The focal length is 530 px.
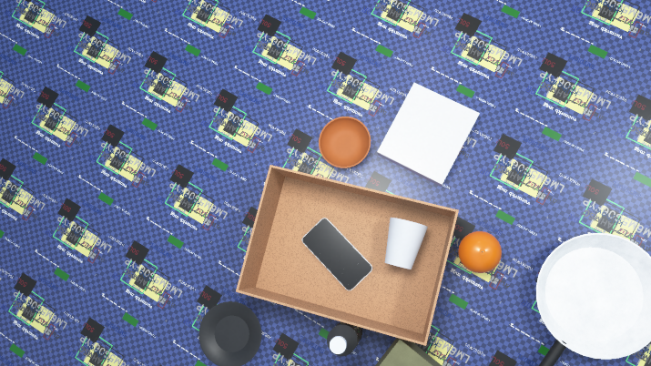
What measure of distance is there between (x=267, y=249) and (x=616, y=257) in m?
0.721

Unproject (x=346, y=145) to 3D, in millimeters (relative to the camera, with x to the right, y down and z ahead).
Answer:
(46, -83, 1160)

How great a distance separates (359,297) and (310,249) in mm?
144

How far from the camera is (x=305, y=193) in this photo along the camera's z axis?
3.806ft

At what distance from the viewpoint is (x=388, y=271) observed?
1.107 meters

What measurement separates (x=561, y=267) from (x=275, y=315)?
0.603 meters

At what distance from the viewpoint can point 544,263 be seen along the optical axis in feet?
3.345

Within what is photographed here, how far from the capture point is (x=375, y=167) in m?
1.147

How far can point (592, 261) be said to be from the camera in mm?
1044

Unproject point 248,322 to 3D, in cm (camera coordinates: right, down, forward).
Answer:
(-16.7, 30.2, 113.5)

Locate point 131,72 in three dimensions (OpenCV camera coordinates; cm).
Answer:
(-46.0, -26.2, 127.3)

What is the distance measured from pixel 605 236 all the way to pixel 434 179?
34.6 centimetres

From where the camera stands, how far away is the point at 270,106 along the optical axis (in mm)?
1205

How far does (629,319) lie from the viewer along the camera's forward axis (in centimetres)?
101.7

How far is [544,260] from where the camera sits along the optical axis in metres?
1.063

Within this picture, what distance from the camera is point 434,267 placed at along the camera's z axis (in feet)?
3.585
